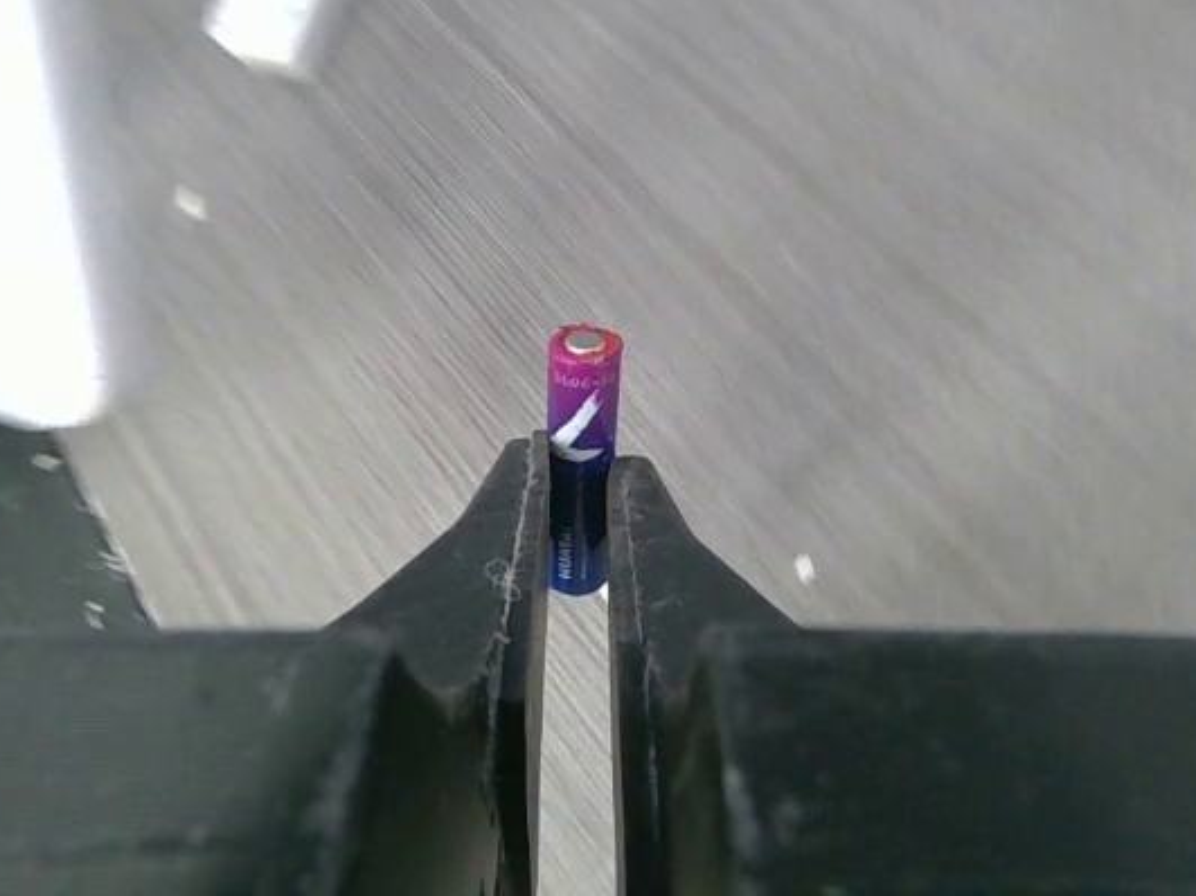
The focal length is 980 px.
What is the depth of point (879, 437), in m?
0.286
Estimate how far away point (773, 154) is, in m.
0.318
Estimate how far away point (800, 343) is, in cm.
30.0
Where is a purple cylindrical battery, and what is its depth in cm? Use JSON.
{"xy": [584, 345], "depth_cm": 13.3}
